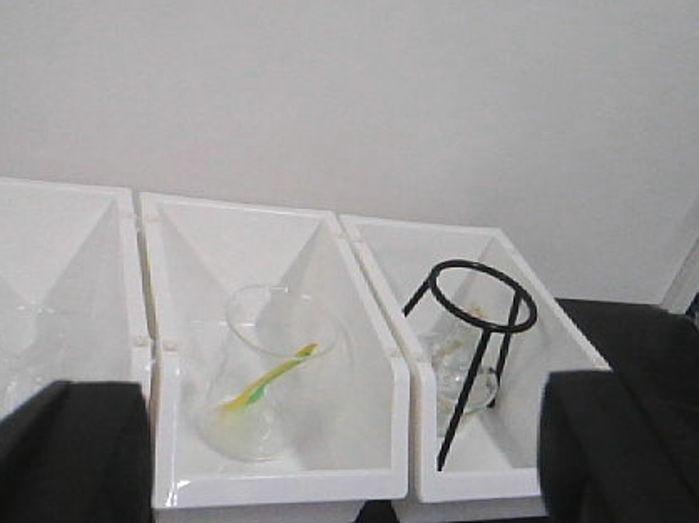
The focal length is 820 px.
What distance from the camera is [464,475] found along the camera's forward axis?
52.7 cm

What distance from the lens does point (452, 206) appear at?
0.778 meters

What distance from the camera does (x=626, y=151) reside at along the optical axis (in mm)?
797

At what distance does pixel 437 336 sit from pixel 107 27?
339 mm

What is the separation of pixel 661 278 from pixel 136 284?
62.2cm

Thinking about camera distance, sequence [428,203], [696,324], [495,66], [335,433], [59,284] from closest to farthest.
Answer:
[335,433] < [59,284] < [495,66] < [428,203] < [696,324]

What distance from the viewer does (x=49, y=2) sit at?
1.876ft

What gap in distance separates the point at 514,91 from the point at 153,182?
321 mm

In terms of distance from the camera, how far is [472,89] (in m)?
0.708

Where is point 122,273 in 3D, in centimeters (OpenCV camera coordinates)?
(-14.5, 0.7, 52.9)

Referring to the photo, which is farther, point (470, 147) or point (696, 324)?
point (696, 324)

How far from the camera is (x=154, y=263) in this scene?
21.42 inches

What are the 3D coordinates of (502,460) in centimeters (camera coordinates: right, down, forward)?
(11.7, 15.3, 64.6)

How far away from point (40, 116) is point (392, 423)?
0.348 meters

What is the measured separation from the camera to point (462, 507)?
569 millimetres

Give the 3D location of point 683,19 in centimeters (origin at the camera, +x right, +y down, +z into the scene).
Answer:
(29.5, -21.5, 72.6)

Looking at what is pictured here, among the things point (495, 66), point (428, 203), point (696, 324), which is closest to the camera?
point (495, 66)

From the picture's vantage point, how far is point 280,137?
2.244 ft

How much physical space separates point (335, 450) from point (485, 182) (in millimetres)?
322

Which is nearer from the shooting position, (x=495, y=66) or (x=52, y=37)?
(x=52, y=37)

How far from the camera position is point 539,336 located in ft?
2.100

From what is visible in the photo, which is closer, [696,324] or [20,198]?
[20,198]

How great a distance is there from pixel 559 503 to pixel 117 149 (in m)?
0.594
